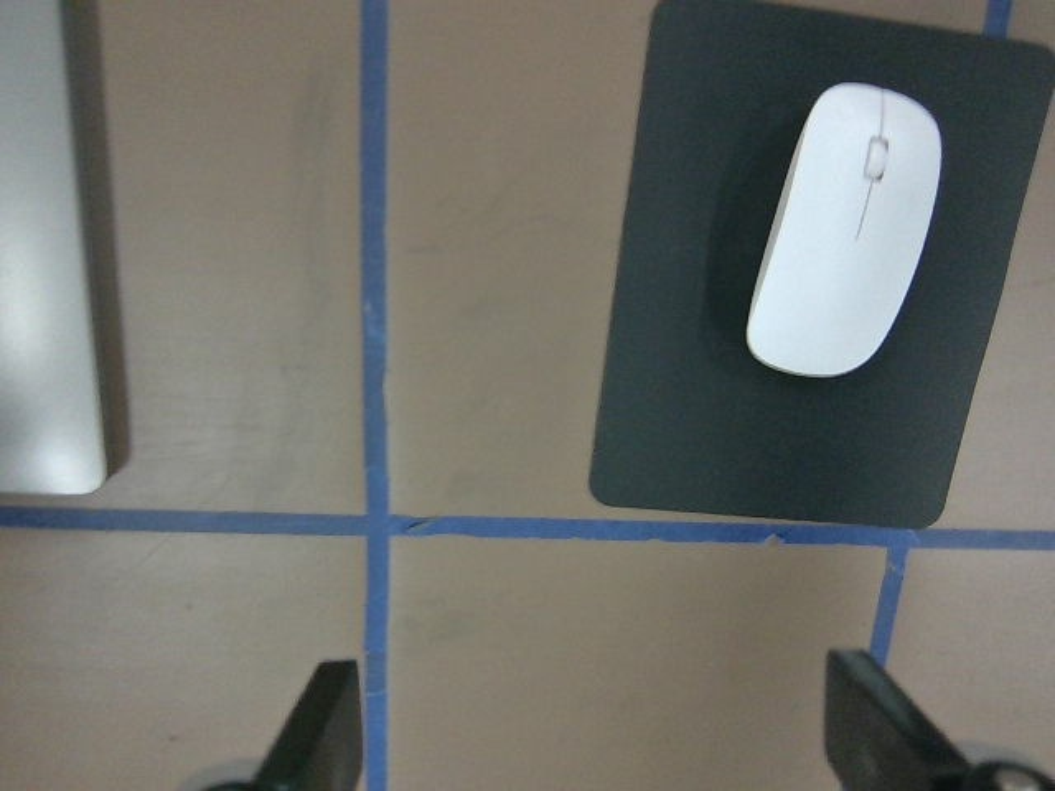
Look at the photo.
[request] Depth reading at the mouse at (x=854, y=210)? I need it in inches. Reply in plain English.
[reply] The z-distance from the camera to the mouse at (x=854, y=210) is 11.6 inches.
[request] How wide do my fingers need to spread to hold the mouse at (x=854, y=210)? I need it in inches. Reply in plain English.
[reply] The real width of the mouse at (x=854, y=210) is roughly 2.4 inches.
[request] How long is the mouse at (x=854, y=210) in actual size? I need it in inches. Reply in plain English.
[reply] The length of the mouse at (x=854, y=210) is about 4.5 inches.
